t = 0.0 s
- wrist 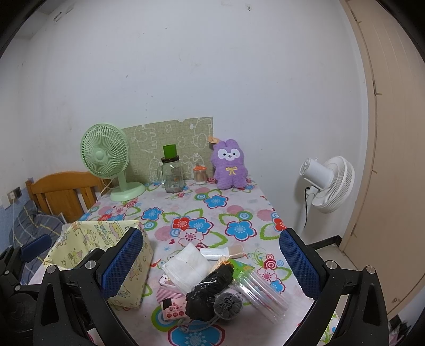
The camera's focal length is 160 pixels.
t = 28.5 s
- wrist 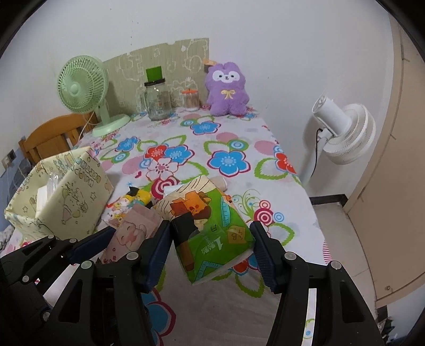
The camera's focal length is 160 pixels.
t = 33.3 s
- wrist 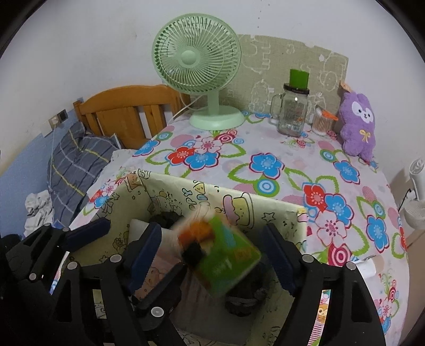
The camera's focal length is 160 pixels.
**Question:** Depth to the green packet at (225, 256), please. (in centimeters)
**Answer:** 11.6

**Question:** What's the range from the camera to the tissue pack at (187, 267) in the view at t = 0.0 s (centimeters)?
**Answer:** 24.5

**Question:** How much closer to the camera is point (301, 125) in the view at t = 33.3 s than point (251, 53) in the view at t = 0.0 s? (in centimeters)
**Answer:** 19.3

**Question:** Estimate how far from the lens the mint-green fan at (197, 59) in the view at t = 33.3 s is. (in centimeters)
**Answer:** 26.9

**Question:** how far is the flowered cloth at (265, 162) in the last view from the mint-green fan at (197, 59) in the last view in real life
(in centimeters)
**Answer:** 26.5

